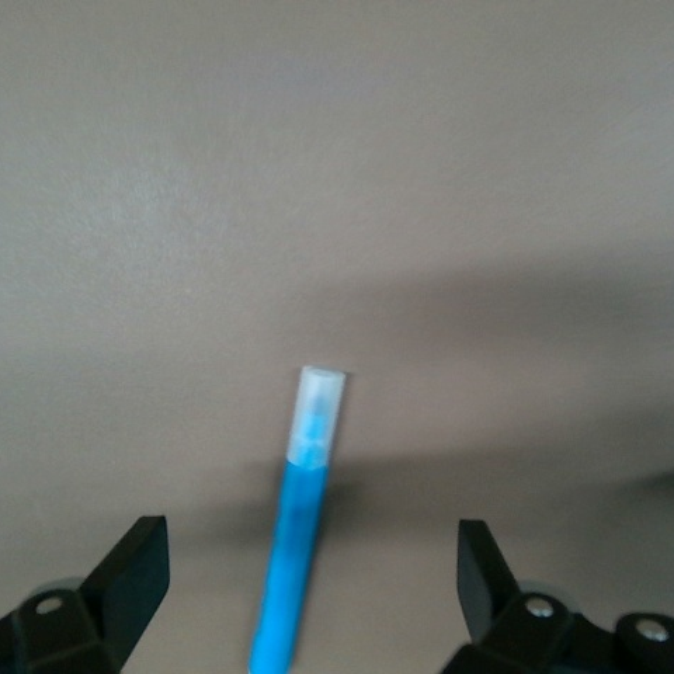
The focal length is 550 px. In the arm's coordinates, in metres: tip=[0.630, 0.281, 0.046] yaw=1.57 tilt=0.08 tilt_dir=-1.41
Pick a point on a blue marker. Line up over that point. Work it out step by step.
Blue marker: pixel (296, 521)
Spot straight below the gripper: (335, 475)
Gap right in the image ≈ -0.015 m
Gap up in the image ≈ -0.016 m
Image right, in the arm's axes = (cos(yaw), sin(yaw)) = (cos(1.57), sin(1.57)) = (0.001, 1.000)
Image up, in the arm's axes = (-sin(yaw), cos(yaw)) = (-1.000, 0.001)
Move = gap right × image right + gap up × image up = -0.015 × (0.001, 1.000) + (-0.016) × (-1.000, 0.001) = (0.016, -0.015) m
Target = tip + move = (0.630, 0.281) + (0.016, -0.015) = (0.646, 0.266) m
Distance to move = √(0.016² + (-0.015)²) = 0.022 m
Lined up before moving (within 0.02 m)? 0.022 ≥ 0.02, so no
